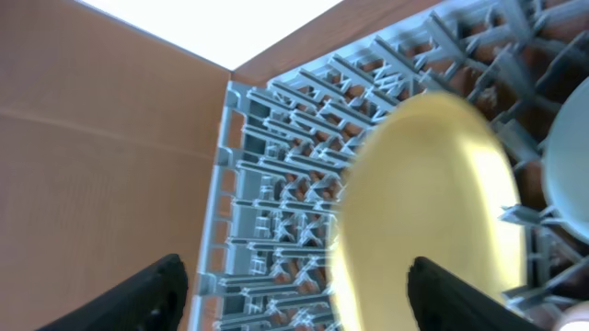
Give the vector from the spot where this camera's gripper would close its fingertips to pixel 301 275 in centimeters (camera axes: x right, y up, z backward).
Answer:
(0.7, -10.9, -29.3)

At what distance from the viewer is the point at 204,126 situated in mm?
657

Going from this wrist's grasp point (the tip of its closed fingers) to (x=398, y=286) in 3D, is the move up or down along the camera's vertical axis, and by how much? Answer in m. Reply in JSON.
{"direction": "down", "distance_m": 0.041}

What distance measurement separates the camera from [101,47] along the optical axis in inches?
20.85

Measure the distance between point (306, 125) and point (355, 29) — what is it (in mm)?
156

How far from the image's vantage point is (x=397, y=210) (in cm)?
19.7

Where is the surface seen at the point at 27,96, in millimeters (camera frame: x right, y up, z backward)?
(-415, 107, -455)

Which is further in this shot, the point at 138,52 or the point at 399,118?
the point at 138,52

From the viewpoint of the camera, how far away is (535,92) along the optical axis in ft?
0.783

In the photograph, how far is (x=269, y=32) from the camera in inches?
22.25

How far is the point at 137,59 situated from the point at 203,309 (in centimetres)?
46.8

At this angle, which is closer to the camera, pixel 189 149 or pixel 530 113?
pixel 530 113

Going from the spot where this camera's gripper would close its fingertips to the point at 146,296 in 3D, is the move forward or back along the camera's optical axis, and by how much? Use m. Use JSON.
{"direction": "back", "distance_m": 0.022}

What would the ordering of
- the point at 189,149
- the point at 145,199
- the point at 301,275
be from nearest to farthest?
1. the point at 301,275
2. the point at 145,199
3. the point at 189,149

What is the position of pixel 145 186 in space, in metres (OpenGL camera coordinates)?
(-0.286, -0.039, -0.563)

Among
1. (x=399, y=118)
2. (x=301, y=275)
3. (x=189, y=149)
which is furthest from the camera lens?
(x=189, y=149)

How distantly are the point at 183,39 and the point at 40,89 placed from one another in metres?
0.263

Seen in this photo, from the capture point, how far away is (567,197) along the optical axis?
171mm

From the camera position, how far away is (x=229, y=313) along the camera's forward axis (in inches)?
17.54

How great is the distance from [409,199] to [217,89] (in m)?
0.582

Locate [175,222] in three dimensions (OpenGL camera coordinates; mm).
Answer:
(-243, -115, -596)

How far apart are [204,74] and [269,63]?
16.8 cm

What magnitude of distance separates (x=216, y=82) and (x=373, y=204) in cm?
59.2

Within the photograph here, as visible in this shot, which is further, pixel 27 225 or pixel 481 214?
pixel 27 225

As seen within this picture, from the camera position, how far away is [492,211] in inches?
8.84

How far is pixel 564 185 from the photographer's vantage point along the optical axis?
0.174 m

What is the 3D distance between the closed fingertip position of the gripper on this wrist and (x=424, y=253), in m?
0.141
